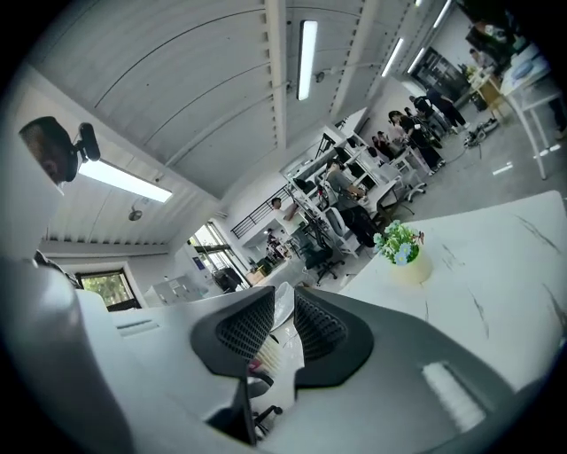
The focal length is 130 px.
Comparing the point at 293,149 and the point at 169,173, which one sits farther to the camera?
the point at 293,149

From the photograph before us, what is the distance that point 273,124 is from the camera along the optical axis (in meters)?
2.284

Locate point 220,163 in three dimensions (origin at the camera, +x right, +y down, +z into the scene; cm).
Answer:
(-118.6, -105.7, 221.5)

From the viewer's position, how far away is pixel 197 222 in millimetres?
2800

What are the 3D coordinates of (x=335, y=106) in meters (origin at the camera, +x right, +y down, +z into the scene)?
(1.388, -3.111, 2.851)

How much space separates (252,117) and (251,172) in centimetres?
126.6

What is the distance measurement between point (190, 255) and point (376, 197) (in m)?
4.820

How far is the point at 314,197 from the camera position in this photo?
2.464 metres

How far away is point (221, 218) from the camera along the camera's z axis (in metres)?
4.724

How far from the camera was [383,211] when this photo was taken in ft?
5.593

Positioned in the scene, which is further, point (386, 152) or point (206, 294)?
point (386, 152)

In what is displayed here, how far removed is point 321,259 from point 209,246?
387.2 cm

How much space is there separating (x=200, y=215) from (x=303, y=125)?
3.313 m

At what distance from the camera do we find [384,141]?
4.198 meters

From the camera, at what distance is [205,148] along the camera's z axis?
1.720m

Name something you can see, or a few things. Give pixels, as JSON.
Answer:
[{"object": "lid", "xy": [282, 305]}]

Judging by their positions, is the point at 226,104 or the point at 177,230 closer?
the point at 226,104

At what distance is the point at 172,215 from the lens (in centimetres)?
224.7
